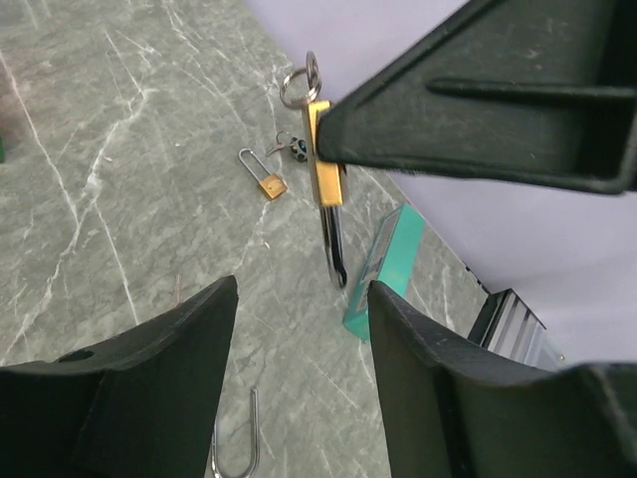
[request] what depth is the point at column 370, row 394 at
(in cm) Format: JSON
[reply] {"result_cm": 43.4}
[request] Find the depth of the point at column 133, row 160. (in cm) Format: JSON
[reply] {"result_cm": 40.8}
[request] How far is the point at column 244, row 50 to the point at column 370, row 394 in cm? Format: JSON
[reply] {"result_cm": 50.0}
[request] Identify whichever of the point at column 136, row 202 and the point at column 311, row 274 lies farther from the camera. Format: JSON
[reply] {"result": "point at column 311, row 274"}
